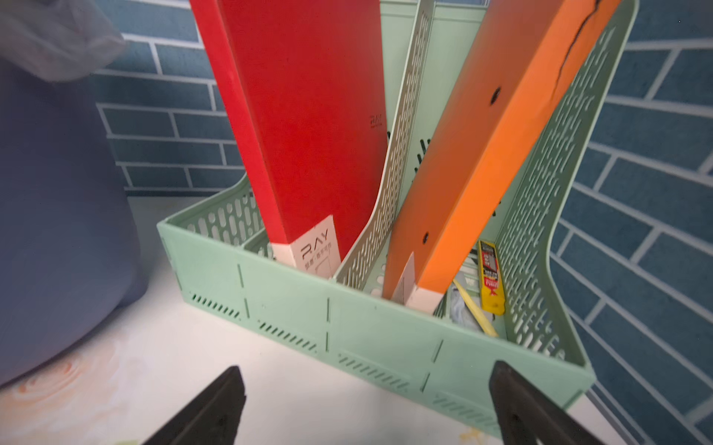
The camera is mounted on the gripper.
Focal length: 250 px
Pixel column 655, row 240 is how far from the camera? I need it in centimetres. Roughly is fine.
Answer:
The depth is 25 centimetres.
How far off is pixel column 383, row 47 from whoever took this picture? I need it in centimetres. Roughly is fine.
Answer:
32 centimetres or so.
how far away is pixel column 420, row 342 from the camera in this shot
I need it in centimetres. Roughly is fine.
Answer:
Looks like 17 centimetres.
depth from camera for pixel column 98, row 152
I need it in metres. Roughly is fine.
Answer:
The depth is 0.18 metres.
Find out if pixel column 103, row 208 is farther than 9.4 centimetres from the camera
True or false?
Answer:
true
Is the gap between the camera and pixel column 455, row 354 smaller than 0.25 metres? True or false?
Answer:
true
